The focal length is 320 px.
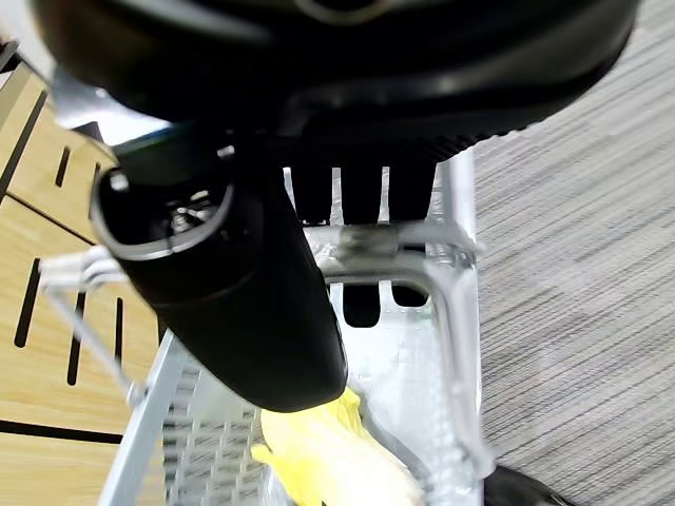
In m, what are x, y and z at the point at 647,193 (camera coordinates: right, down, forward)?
(0.626, -0.142, 0.639)

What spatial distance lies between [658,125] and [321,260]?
100.1 cm

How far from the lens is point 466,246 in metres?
0.113

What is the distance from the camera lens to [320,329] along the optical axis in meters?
0.073

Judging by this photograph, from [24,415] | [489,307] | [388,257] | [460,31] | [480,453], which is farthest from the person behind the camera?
[489,307]

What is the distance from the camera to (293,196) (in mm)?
101

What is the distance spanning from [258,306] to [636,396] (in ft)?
2.178

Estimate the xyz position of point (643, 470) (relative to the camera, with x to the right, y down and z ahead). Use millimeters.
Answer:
(432, 293, 438)

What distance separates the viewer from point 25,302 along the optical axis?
528mm

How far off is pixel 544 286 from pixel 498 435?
28.6 cm

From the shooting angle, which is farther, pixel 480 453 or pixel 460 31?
pixel 480 453

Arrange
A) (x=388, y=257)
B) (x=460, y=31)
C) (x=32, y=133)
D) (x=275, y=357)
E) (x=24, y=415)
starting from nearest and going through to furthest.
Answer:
(x=460, y=31) → (x=275, y=357) → (x=388, y=257) → (x=24, y=415) → (x=32, y=133)

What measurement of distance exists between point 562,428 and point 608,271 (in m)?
0.300

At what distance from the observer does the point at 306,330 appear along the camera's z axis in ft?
0.228

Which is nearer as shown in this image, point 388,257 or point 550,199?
point 388,257

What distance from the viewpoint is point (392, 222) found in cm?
10.4

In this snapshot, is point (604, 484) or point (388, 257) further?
point (604, 484)

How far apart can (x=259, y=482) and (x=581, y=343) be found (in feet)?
1.789

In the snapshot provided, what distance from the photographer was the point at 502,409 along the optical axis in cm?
52.3

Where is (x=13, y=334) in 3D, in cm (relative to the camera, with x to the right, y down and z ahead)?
(-49.4, 10.9, 47.8)

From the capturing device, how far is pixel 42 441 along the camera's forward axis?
0.434 m

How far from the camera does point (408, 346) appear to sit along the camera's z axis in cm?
36.7

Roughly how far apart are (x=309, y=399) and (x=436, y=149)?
68 mm
